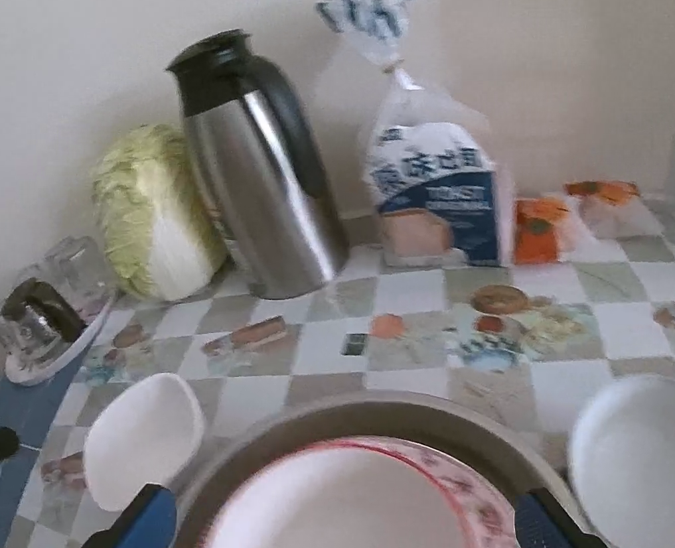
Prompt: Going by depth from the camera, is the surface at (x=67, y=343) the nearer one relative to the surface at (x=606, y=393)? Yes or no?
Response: no

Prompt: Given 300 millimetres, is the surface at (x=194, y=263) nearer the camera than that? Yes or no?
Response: no

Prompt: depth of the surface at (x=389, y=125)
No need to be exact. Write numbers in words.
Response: three hundred forty-three millimetres

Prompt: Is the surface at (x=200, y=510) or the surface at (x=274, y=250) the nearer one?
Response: the surface at (x=200, y=510)

